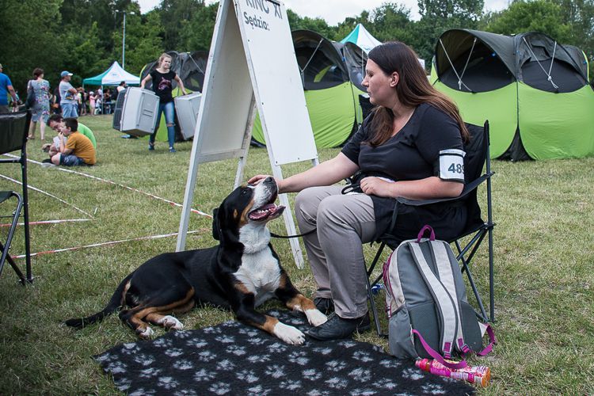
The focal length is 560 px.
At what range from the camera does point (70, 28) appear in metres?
57.4

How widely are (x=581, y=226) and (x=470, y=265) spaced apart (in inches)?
62.0

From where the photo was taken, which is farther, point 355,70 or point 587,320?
point 355,70

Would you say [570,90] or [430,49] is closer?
[570,90]

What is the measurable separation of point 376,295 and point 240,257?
0.91 meters

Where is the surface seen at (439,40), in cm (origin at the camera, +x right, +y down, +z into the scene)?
(255, -281, 1000)

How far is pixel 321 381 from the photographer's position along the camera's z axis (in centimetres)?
241

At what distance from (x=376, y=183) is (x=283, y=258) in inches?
60.7

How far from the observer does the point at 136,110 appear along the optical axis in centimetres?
1107

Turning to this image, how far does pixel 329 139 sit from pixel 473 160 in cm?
894

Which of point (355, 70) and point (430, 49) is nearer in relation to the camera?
point (355, 70)

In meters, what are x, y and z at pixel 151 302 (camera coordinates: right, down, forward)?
(-0.80, 0.57, 3.07)

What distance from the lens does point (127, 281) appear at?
10.7 feet

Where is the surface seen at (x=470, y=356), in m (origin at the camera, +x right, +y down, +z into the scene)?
(0.80, 0.73, 2.57)

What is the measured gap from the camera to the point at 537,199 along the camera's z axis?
20.4 ft

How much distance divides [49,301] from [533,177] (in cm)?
654

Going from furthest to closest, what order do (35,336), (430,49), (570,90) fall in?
(430,49), (570,90), (35,336)

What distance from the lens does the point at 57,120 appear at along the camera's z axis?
10445mm

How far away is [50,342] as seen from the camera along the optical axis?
2.74m

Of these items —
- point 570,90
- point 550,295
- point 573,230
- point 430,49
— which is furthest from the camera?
point 430,49

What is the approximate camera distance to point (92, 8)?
67000mm

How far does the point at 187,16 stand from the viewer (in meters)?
75.5

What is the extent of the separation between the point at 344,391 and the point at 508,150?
26.6 ft
